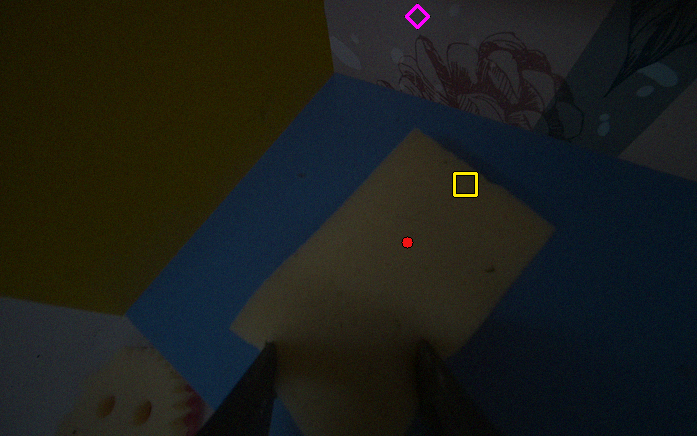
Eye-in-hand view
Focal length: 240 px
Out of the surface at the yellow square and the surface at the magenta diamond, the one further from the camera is the surface at the magenta diamond.
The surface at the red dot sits 10.0 cm from the camera.
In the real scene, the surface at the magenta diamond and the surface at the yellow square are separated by 27.3 cm, point to point.
